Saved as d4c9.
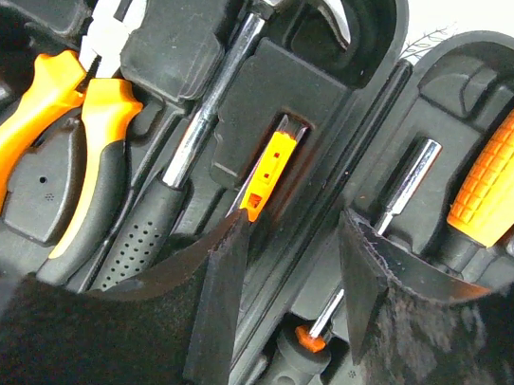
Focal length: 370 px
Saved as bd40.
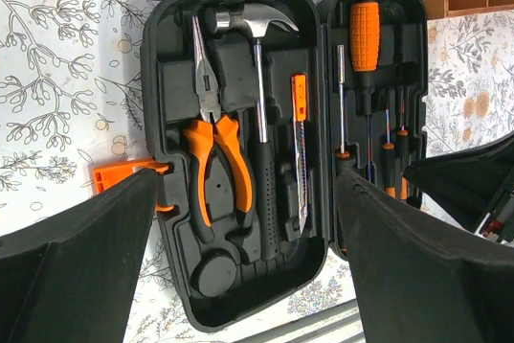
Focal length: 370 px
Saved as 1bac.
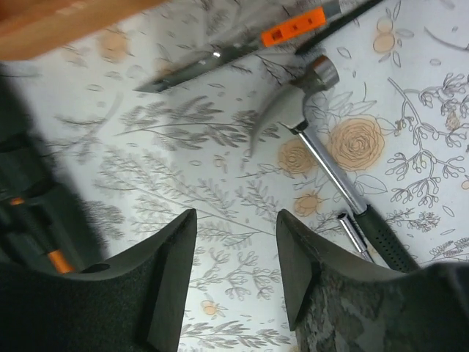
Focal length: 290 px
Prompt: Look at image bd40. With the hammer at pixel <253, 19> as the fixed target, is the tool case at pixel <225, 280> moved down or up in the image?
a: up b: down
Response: a

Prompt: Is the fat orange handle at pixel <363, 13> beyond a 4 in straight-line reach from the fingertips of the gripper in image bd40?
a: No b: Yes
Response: b

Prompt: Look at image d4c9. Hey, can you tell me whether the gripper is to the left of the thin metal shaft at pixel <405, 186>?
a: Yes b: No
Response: a

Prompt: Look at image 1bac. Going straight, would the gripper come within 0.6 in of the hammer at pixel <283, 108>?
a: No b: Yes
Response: a

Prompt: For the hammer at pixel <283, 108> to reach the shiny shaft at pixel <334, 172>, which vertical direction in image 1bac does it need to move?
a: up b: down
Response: b

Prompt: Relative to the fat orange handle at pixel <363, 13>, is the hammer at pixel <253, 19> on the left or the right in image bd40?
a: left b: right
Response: a

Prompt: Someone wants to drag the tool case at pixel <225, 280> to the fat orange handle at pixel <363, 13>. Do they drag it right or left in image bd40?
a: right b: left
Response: a

